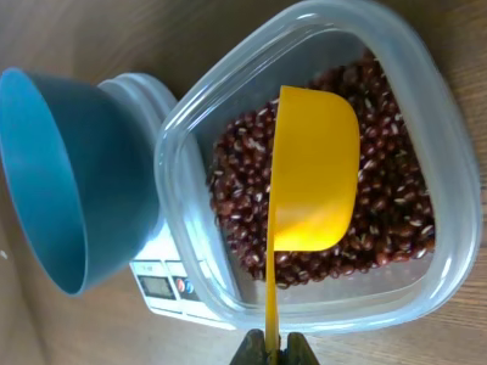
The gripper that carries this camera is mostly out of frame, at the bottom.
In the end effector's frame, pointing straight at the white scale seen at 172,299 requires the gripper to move down.
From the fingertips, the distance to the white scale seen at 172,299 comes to 300 mm.
